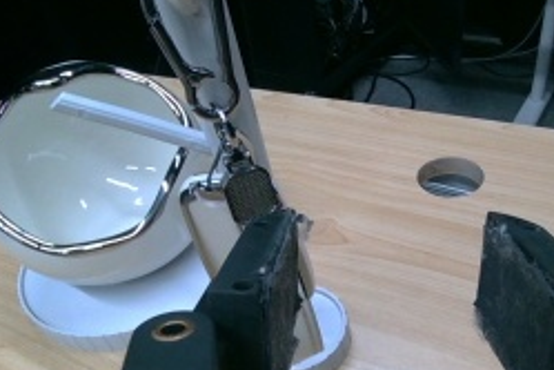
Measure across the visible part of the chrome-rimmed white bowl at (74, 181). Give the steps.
Physical span ≈ 12.7 cm
Edge pixels: (60, 278), (113, 66)
Span in pixels = √((113 - 60)² + (278 - 66)²) = 219 px
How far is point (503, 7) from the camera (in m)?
1.799
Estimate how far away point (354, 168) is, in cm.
38.8
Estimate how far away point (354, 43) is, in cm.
175.6
